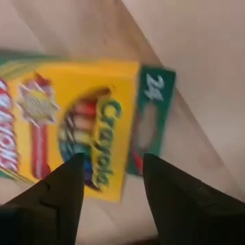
What's the sideways correction so the jaws line up with the crayon box at 52,126? In meters, please. Round it.
0.03 meters to the left

